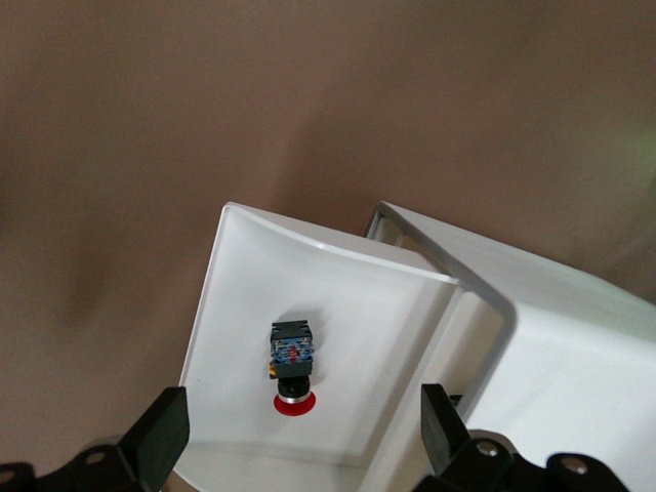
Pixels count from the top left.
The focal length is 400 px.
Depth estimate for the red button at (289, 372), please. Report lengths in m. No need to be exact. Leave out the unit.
0.34
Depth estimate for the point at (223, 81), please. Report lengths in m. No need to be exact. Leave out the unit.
0.41
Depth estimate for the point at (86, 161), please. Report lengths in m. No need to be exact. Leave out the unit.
0.42
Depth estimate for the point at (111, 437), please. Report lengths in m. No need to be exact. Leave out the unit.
0.54
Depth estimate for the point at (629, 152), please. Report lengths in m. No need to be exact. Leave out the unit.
0.53
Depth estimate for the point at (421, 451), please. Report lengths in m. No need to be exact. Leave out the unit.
0.30
